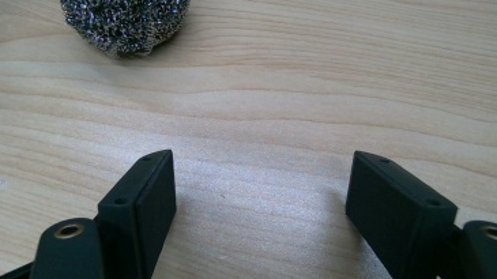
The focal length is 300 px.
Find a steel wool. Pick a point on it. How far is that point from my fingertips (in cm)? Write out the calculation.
Where the fingertips would meet: pixel (261, 179), depth ≈ 11.2 cm
Steel wool: pixel (124, 23), depth ≈ 12.2 cm
Ahead = object depth - fingertip depth = 12.2 - 11.2 = 1.0 cm
Right of the fingertips ≈ -5.6 cm
Down from the fingertips ≈ -6.4 cm
Straight-line distance = sqrt(ahead^2 + right^2 + down^2) = sqrt(1.0^2 + (-5.6)^2 + (-6.4)^2) = 8.6 cm
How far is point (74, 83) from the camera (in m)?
0.135
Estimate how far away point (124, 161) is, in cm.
11.7
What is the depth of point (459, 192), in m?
0.113
